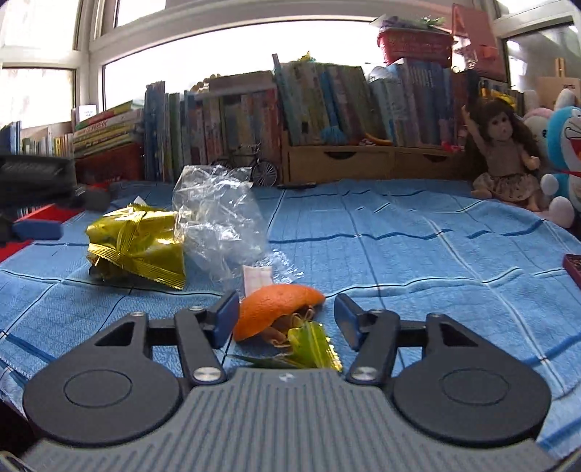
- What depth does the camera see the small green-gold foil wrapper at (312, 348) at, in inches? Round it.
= 6
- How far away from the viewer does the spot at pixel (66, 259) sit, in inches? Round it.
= 12
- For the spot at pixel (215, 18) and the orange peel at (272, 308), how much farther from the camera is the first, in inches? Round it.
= 19
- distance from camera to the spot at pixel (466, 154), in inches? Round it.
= 21
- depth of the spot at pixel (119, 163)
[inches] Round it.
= 24
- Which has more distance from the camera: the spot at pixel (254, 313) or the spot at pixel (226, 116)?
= spot at pixel (226, 116)
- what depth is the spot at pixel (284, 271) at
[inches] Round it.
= 10
